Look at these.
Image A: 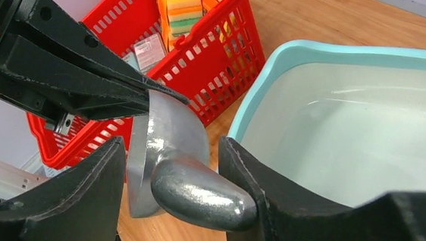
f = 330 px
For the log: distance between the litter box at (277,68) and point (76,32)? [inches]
Roughly 15.1 in in a straight line.
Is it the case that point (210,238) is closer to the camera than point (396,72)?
no
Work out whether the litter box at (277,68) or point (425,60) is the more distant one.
The litter box at (277,68), I'd say.
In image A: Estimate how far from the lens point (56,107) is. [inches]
Around 9.1 in.
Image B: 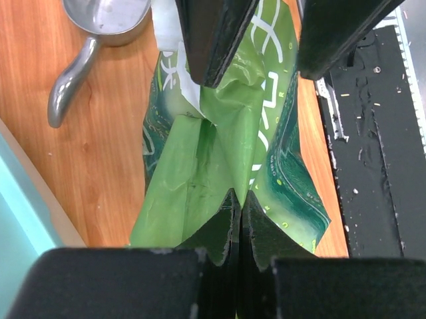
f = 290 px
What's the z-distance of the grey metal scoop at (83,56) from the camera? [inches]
Somewhere near 11.4 in.
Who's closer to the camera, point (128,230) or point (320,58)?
Closer: point (320,58)
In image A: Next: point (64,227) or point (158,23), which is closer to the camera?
Point (64,227) is nearer the lens.
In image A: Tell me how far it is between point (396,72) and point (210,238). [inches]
My estimate is 15.7 in.
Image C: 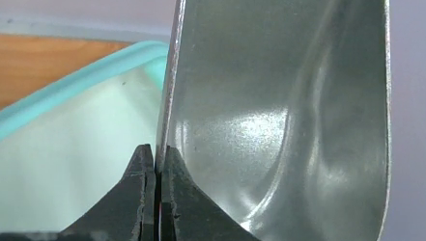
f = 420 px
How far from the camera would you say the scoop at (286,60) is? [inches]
5.7 in.
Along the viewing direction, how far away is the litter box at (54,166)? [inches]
About 23.1 in.
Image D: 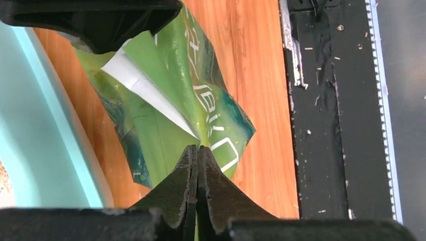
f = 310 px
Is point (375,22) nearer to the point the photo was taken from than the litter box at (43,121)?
no
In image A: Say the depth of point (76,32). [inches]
Approximately 7.4 in.
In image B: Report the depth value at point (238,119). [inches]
About 4.7 in.
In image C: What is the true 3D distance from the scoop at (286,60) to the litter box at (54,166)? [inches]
Around 20.4 in.
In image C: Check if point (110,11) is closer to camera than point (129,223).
no
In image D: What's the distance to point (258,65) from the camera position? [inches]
16.8 in, roughly.
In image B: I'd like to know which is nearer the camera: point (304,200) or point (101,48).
I'd say point (304,200).
